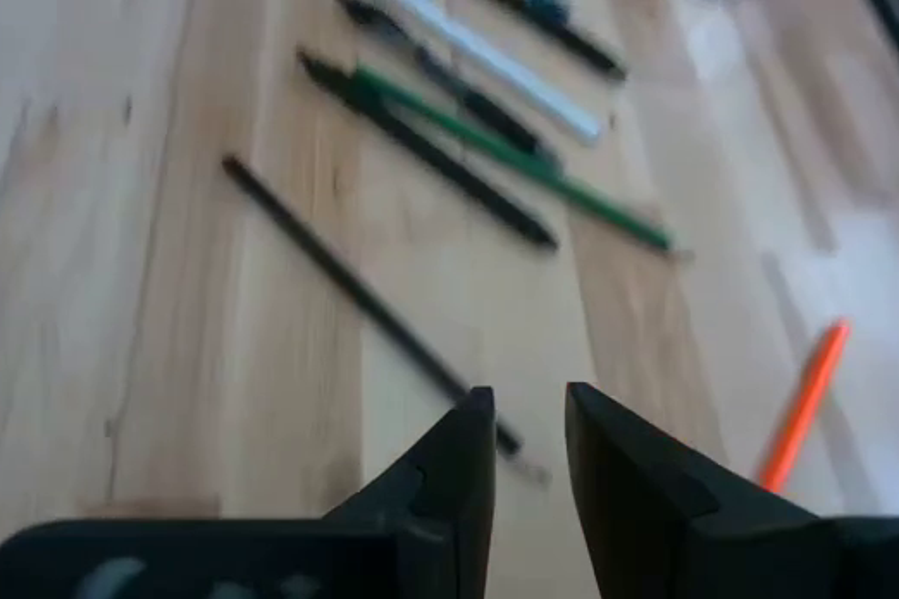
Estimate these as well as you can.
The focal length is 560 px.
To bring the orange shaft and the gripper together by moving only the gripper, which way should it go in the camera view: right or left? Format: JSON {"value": "right"}
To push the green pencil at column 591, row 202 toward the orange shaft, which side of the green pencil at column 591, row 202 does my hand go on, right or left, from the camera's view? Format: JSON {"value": "left"}
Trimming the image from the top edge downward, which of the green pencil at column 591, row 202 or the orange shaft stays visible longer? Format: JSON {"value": "the orange shaft"}
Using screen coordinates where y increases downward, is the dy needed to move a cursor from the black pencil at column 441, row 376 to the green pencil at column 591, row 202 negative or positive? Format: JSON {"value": "negative"}
